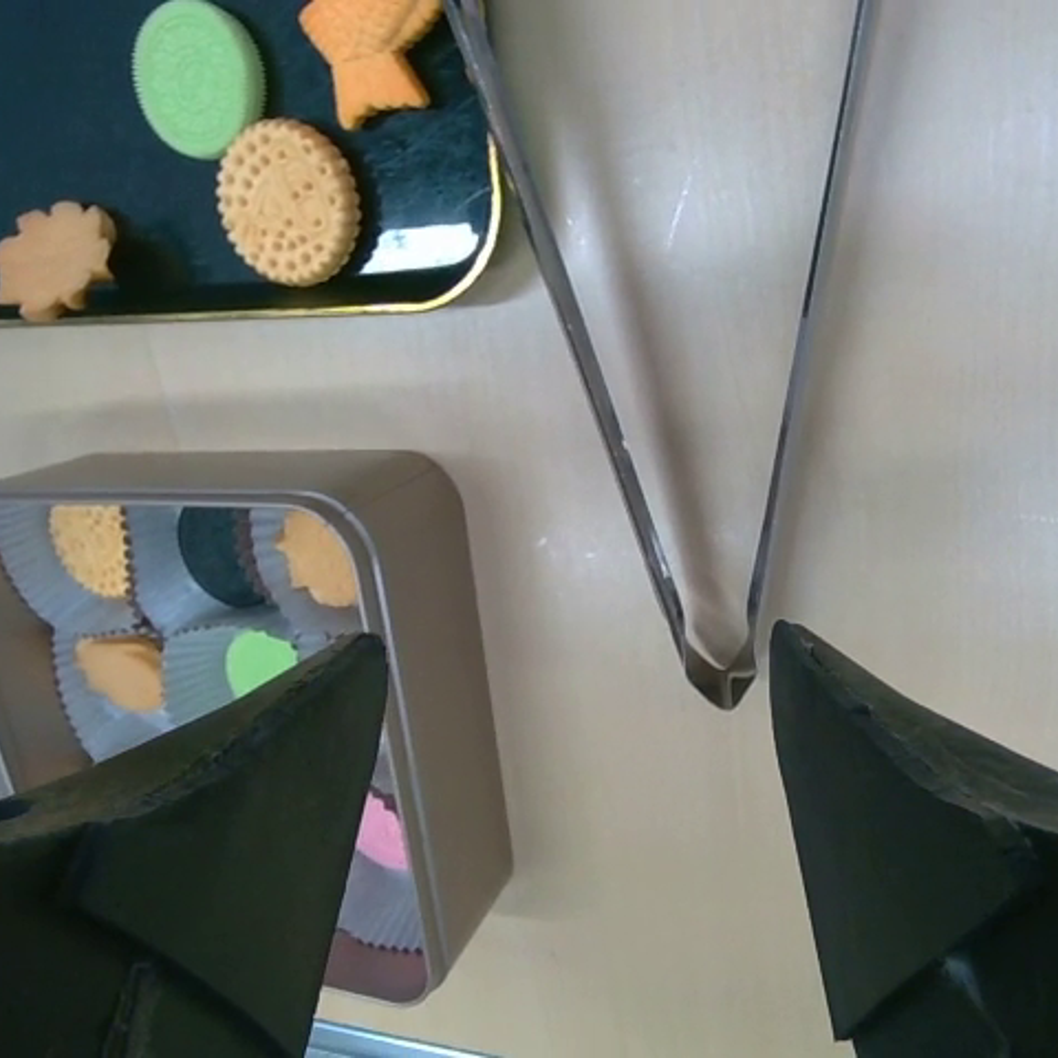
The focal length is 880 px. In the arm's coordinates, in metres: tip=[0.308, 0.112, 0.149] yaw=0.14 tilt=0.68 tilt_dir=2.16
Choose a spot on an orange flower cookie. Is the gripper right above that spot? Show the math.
Orange flower cookie: pixel (51, 263)
Spot straight below the gripper: (722, 495)
Gap right in the image ≈ -0.225 m
Gap up in the image ≈ 0.072 m
Image right, in the arm's axes = (cos(yaw), sin(yaw)) = (cos(0.14), sin(0.14)) = (0.990, 0.140)
Image up, in the arm's axes = (-sin(yaw), cos(yaw)) = (-0.140, 0.990)
Move = gap right × image right + gap up × image up = -0.225 × (0.990, 0.140) + 0.072 × (-0.140, 0.990) = (-0.233, 0.040) m
Target = tip + move = (0.308, 0.112) + (-0.233, 0.040) = (0.075, 0.152) m
Distance to move = √((-0.233)² + 0.040²) = 0.236 m
Lined up (within 0.02 m)? 0.236 ≥ 0.02, so no
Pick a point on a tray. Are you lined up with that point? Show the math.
Tray: pixel (16, 104)
Spot straight below the gripper: (722, 495)
Gap right in the image ≈ -0.249 m
Gap up in the image ≈ 0.125 m
Image right, in the arm's axes = (cos(yaw), sin(yaw)) = (cos(0.14), sin(0.14)) = (0.990, 0.140)
Image up, in the arm's axes = (-sin(yaw), cos(yaw)) = (-0.140, 0.990)
Move = gap right × image right + gap up × image up = -0.249 × (0.990, 0.140) + 0.125 × (-0.140, 0.990) = (-0.264, 0.089) m
Target = tip + move = (0.308, 0.112) + (-0.264, 0.089) = (0.044, 0.201) m
Distance to move = √((-0.264)² + 0.089²) = 0.279 m
Lined up (within 0.02 m)? 0.279 ≥ 0.02, so no
